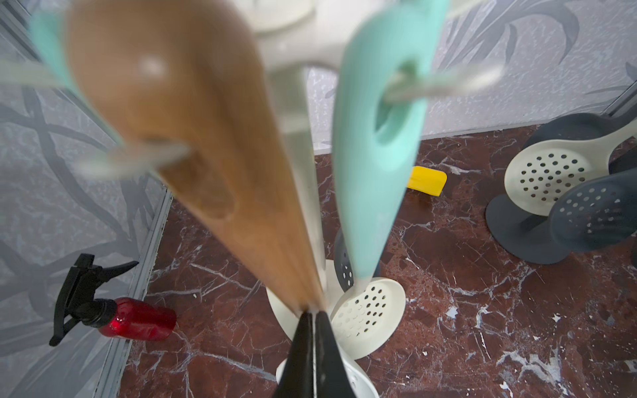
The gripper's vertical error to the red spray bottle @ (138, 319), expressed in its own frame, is 21 cm down.
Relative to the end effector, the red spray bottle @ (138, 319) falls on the left.
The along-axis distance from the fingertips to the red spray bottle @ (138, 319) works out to 15 cm.
